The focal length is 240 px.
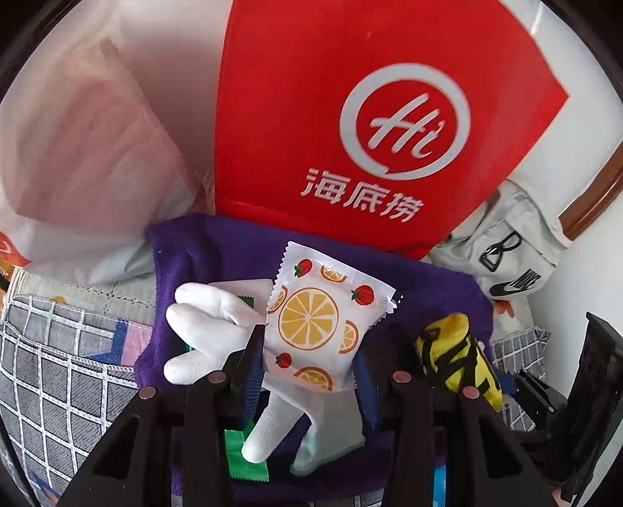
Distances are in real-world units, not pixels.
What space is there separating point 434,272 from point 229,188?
0.223 metres

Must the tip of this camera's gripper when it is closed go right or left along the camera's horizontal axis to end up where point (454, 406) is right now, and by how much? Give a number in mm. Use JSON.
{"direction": "right", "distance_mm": 52}

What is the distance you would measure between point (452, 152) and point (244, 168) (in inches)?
5.67

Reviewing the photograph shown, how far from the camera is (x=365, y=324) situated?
0.340ft

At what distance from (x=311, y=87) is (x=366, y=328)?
124mm

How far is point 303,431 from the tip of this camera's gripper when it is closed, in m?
0.091

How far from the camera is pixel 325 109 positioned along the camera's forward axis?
11.0 cm

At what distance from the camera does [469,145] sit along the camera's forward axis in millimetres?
118

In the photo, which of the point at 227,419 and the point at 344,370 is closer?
the point at 227,419

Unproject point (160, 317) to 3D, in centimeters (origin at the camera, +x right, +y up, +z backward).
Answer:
(-10.0, -3.2, -13.8)

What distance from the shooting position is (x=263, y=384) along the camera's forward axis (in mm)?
110

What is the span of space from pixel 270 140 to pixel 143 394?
0.146 metres

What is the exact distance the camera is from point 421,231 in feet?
0.666

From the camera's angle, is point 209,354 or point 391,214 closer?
point 209,354

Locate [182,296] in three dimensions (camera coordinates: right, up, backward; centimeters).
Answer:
(-7.7, -1.5, -13.2)

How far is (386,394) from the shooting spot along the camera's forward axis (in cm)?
7.1

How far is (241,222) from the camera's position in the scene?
0.620 ft

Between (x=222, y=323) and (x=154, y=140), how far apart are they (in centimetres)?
12.6

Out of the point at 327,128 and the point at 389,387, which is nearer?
the point at 389,387

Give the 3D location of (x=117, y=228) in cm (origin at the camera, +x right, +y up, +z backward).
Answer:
(-12.2, 2.7, -11.6)

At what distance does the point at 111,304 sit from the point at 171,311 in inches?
3.50

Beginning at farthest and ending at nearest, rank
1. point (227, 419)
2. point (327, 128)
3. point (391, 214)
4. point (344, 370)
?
point (391, 214) → point (327, 128) → point (344, 370) → point (227, 419)

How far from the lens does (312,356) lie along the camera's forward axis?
101 mm

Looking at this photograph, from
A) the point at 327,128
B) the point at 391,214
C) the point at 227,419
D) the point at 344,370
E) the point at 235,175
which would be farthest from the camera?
the point at 391,214

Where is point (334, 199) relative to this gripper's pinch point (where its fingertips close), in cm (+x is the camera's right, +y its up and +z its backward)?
(2.0, 8.8, -4.3)

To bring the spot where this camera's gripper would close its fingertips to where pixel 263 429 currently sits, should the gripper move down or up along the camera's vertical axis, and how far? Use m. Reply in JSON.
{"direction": "down", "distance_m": 0.047}

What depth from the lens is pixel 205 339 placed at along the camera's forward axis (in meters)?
0.118
